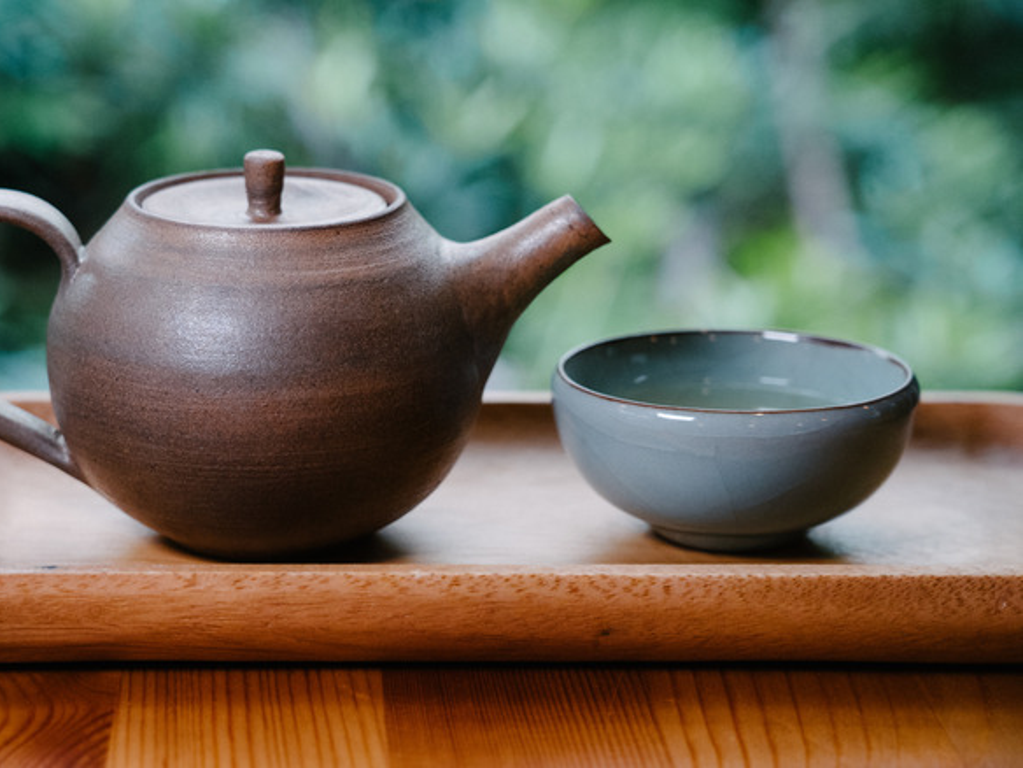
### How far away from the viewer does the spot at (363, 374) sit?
~474 mm

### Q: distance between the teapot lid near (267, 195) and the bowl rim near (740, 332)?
~143 mm

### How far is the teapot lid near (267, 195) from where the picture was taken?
~492 mm

